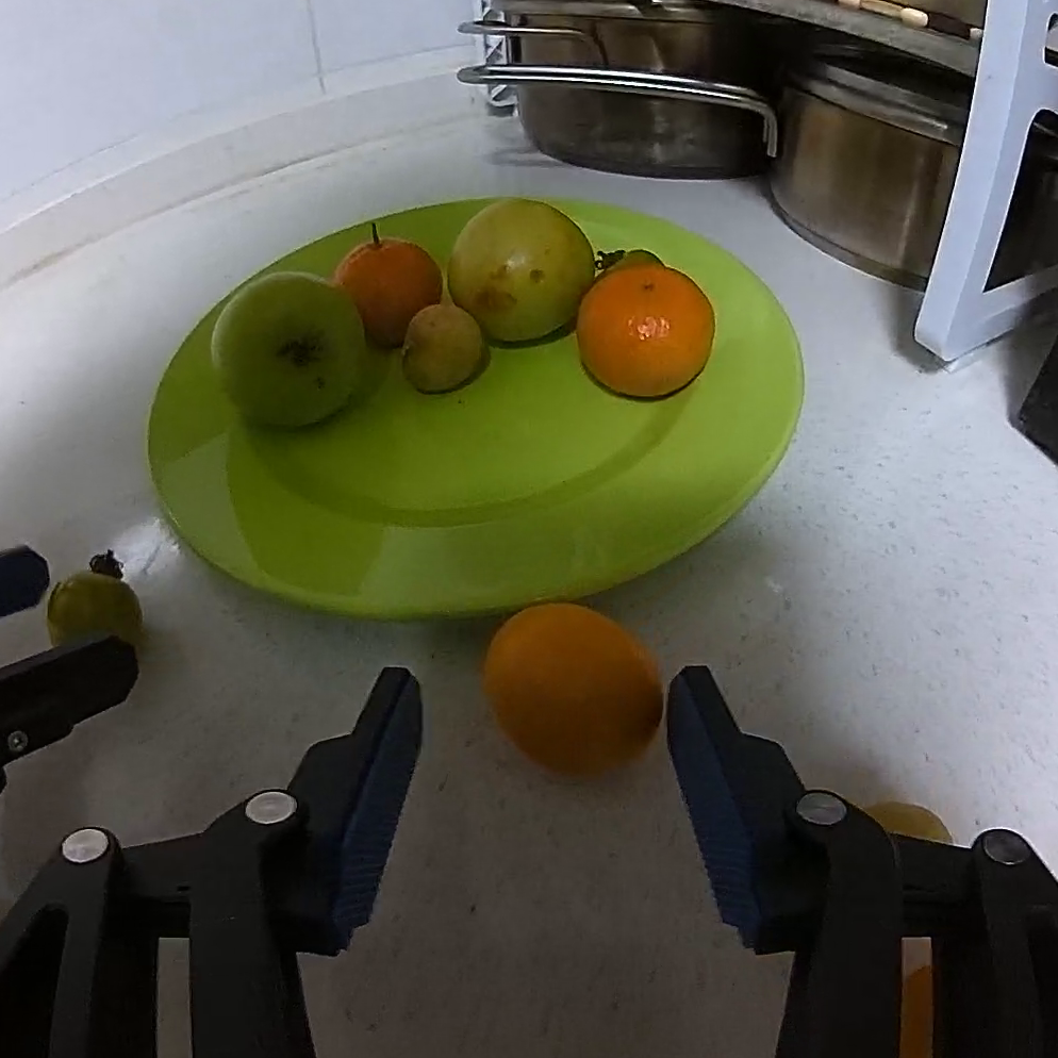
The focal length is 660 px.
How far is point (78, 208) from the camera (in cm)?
35.2
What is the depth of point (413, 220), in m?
0.280
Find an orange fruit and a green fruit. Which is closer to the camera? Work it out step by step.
Orange fruit: at (573, 688), depth ≈ 11.8 cm
Green fruit: at (288, 347), depth ≈ 17.8 cm
Comparison: 11.8 < 17.8
Closer: orange fruit
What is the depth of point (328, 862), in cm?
6.8
